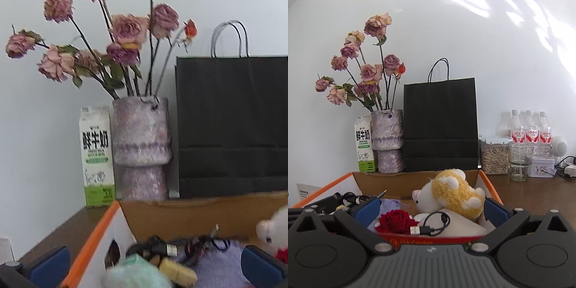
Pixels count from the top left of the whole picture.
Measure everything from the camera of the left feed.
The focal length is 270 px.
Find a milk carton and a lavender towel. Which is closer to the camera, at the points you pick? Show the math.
Milk carton: at (97, 156), depth ~ 60.4 cm
Lavender towel: at (216, 264), depth ~ 25.8 cm
Depths: 25.8 < 60.4
Closer to the camera: lavender towel
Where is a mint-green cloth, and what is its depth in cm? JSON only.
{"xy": [137, 273], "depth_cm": 20.0}
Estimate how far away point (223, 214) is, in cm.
37.5
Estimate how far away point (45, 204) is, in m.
0.75
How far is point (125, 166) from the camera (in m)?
0.58
